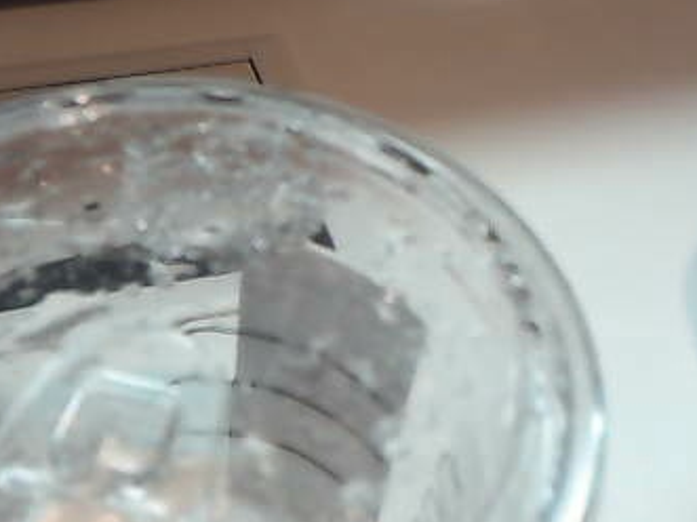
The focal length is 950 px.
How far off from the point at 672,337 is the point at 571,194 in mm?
58

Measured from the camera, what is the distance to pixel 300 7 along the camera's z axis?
0.352m

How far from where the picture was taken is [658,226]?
282 mm

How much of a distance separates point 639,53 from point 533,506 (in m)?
0.194

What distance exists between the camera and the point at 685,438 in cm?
22.8

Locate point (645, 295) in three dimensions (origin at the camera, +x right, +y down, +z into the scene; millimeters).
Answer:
(81, 10, 262)

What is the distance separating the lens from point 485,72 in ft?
1.088

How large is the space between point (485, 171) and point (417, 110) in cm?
3.5

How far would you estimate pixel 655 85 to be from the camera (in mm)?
332

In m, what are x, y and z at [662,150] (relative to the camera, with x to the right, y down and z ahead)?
(0.099, -0.034, 0.307)

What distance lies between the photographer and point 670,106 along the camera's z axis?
12.75 inches

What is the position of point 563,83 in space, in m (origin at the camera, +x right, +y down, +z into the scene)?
(0.072, -0.060, 0.330)

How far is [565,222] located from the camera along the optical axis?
0.281m

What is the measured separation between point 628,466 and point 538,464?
0.022m

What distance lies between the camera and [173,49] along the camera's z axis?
0.329 metres

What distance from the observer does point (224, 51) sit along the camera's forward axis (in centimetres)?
33.1
